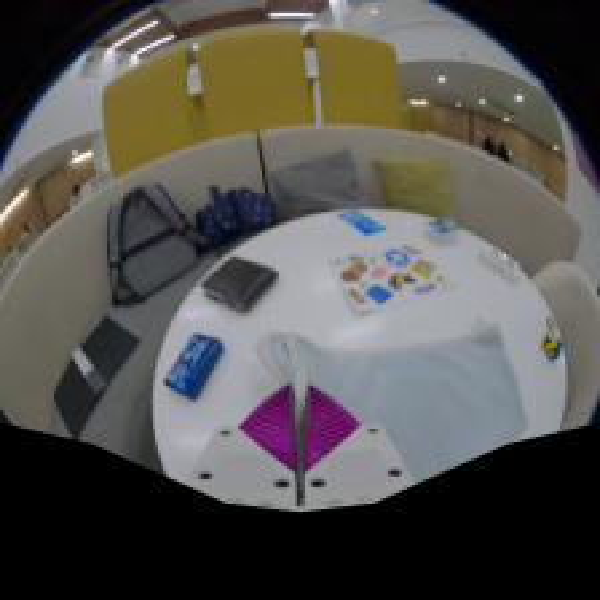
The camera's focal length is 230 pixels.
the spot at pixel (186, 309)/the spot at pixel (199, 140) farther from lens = the spot at pixel (199, 140)
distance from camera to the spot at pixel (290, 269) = 44.6 centimeters
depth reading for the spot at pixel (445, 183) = 92.9 centimeters
